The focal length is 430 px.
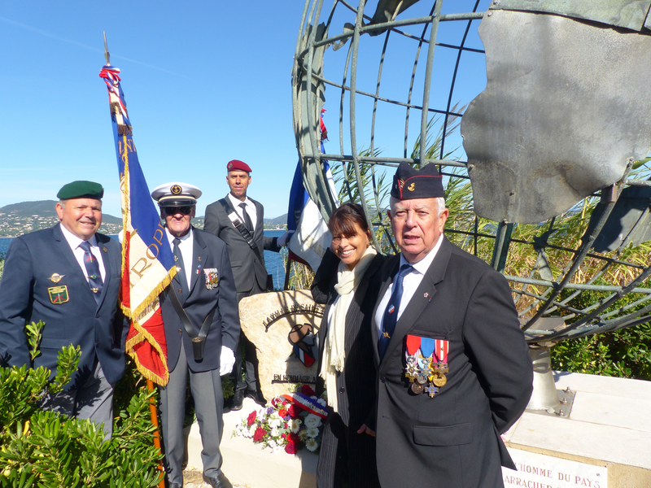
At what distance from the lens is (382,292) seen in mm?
1770

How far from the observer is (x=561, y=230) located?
4734mm

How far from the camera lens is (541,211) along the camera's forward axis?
4.84ft

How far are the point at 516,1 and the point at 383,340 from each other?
1.25 meters

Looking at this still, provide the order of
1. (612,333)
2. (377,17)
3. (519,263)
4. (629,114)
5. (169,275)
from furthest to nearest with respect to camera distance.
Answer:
(519,263) → (612,333) → (169,275) → (377,17) → (629,114)

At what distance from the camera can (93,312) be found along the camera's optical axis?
2.38m

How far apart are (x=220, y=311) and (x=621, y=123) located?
7.95 feet

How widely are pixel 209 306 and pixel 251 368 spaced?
1281 millimetres

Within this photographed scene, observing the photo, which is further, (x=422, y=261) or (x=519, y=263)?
(x=519, y=263)

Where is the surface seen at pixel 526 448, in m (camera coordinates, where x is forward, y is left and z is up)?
(2.33, -1.08, -1.10)

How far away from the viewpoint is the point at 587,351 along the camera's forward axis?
3764 millimetres

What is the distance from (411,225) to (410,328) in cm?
37

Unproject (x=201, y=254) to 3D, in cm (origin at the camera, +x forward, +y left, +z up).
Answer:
(280, 80, -7)

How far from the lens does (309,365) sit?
11.4 feet

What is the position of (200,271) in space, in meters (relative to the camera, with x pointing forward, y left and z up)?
(2.77, 0.80, -0.17)

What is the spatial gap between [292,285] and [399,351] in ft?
15.9

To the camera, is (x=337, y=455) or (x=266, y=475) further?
(x=266, y=475)

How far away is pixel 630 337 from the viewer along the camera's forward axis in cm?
368

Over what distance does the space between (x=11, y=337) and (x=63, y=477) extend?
117cm

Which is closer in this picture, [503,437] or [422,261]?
[422,261]

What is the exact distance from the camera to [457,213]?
4941mm

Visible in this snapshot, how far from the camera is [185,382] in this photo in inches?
109

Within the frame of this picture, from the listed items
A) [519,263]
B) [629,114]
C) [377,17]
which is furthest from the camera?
[519,263]
